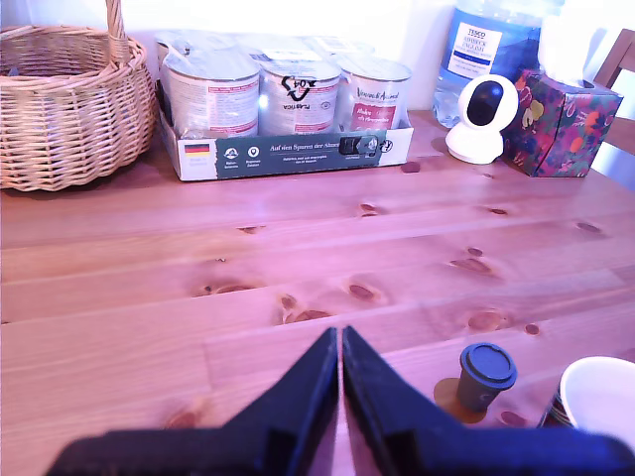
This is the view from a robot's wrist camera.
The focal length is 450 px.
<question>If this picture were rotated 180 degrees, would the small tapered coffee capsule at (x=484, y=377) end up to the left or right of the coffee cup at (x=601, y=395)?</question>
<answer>right</answer>
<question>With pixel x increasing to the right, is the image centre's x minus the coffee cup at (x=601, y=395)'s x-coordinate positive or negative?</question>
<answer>negative</answer>
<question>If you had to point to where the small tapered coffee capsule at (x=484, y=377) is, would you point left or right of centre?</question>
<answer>right</answer>
